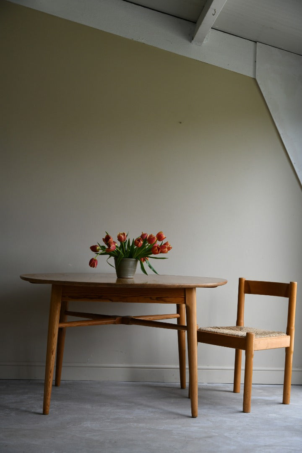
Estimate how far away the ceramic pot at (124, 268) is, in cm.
258.4
